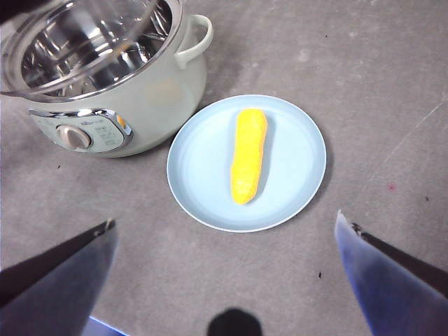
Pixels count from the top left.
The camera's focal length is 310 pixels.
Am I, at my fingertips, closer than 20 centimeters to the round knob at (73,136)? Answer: No
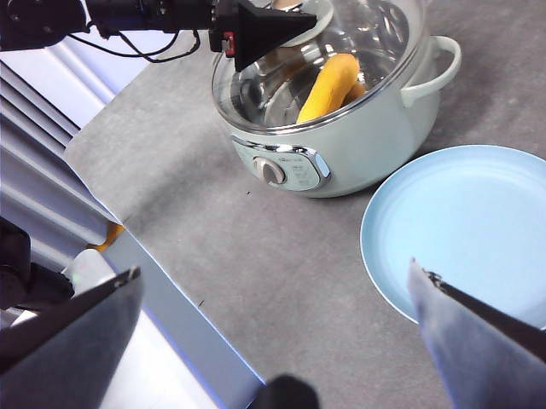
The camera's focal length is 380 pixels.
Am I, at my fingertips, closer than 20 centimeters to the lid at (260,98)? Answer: No
